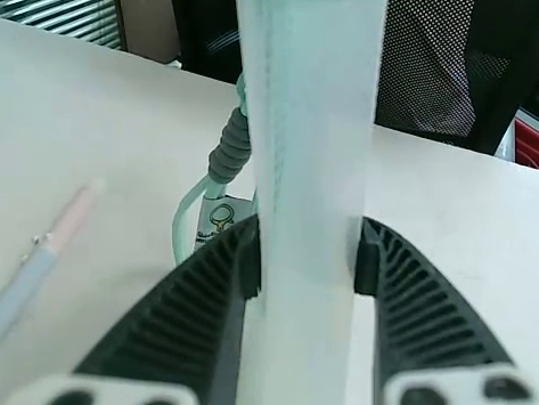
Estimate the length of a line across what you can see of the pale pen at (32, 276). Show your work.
True span ≈ 1.4 cm
Edges: (19, 267), (42, 283)
Span in the image = √((42 - 19)² + (283 - 267)²) = 28 px
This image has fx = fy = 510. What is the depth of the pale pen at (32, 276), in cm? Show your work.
Distance from the camera = focal length × true span / span in the image = 510 × 1.4 / 28 = 25.5 cm
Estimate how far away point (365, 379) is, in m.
0.24
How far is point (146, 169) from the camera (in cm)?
32.5
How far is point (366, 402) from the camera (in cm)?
22.7
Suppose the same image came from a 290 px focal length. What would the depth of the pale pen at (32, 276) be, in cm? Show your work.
Distance from the camera = focal length × true span / span in the image = 290 × 1.4 / 28 = 14.5 cm
